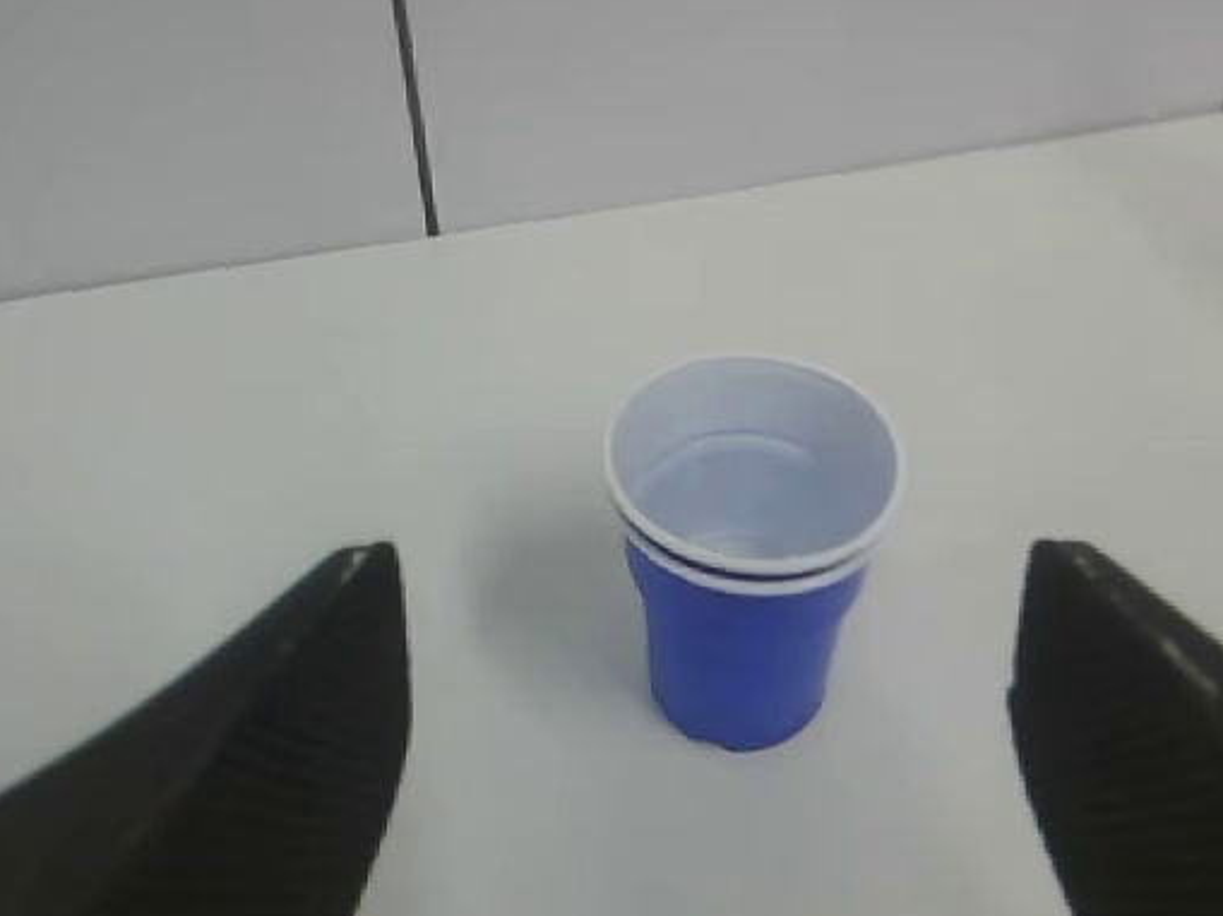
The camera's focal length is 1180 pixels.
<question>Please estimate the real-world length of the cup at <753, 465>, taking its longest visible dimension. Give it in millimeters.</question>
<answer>around 98 mm</answer>
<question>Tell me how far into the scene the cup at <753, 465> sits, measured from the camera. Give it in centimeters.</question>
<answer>Depth: 31.2 cm.</answer>
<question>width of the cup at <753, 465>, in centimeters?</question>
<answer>About 6.0 cm across.</answer>
